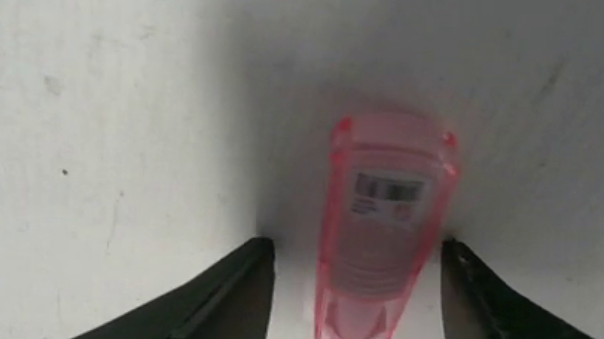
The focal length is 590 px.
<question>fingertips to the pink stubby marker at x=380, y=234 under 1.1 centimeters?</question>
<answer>no</answer>
